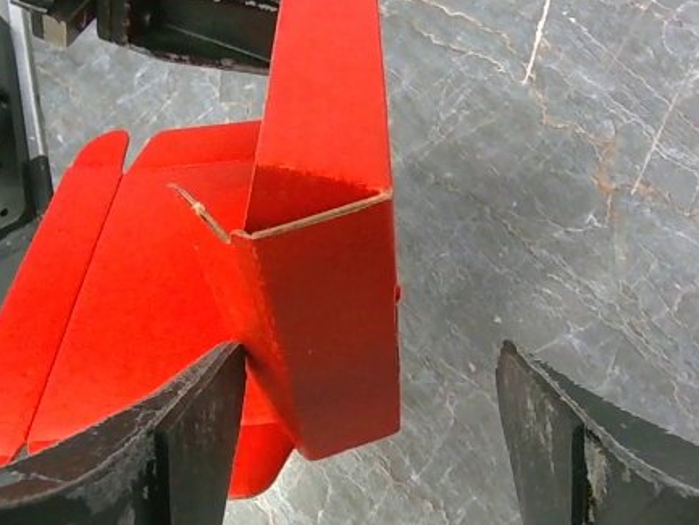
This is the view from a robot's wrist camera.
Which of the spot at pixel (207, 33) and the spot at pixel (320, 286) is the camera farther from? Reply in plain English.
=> It would be the spot at pixel (207, 33).
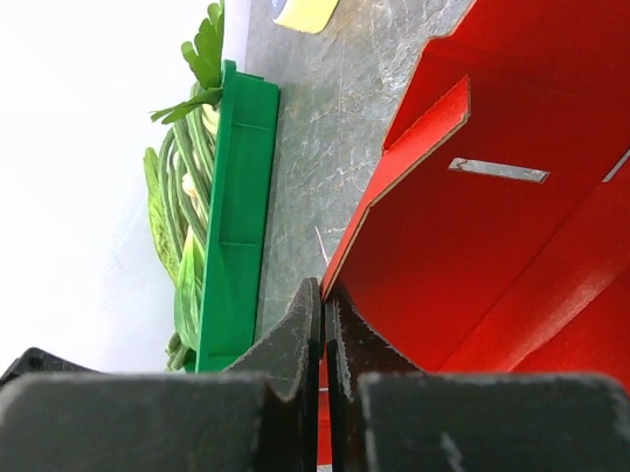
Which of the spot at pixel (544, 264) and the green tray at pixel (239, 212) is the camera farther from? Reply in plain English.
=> It would be the green tray at pixel (239, 212).
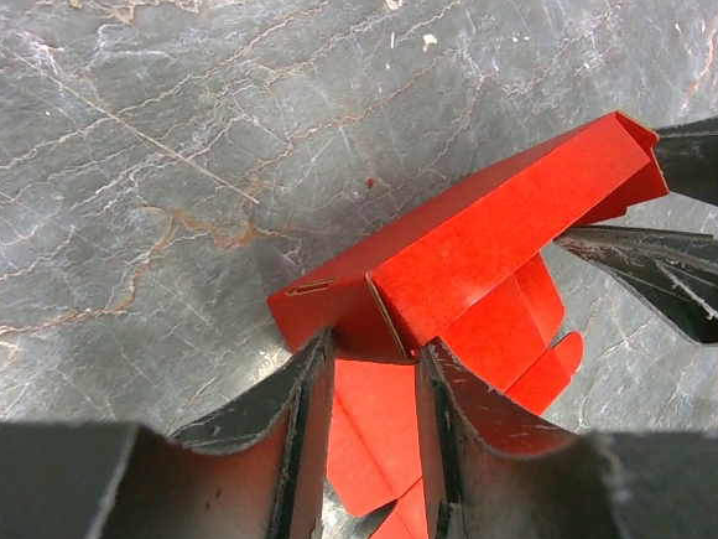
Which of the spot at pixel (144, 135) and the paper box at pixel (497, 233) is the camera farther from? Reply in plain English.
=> It would be the spot at pixel (144, 135).
